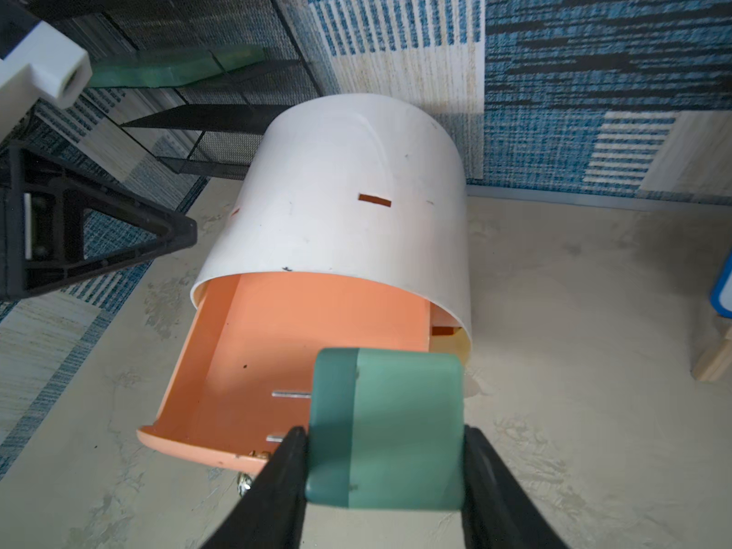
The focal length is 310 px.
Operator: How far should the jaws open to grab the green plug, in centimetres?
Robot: Close to 4.0 centimeters.
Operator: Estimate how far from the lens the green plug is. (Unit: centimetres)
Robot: 8.0 centimeters, roughly.
